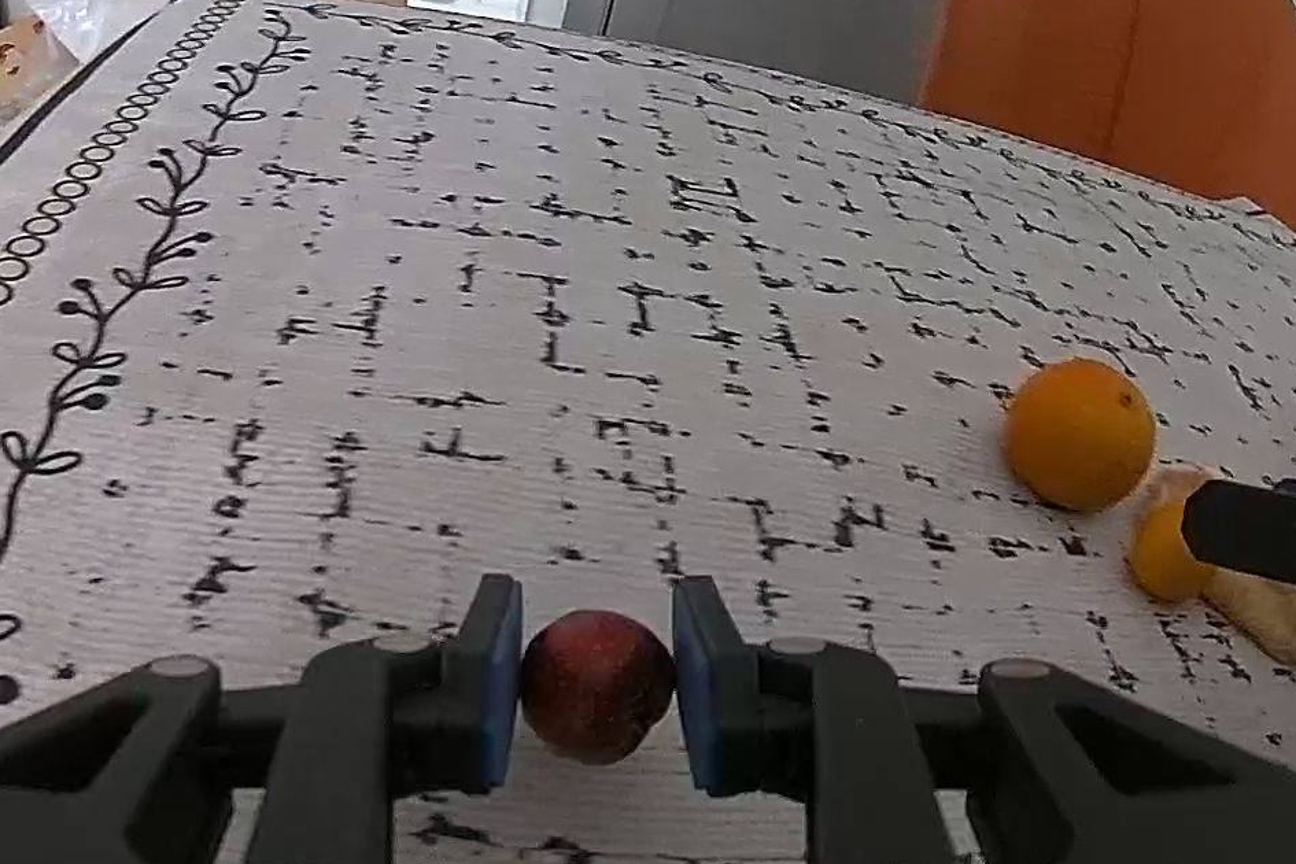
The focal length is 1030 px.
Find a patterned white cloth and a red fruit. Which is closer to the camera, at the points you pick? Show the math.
Patterned white cloth: at (320, 318), depth: about 24.3 cm
Red fruit: at (594, 672), depth: about 12.7 cm
Compare the depths: 12.7 < 24.3
Closer: red fruit
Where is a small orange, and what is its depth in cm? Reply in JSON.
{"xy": [1165, 567], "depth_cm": 22.6}
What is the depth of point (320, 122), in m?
0.326
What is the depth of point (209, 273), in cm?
24.8
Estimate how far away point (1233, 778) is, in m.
0.069
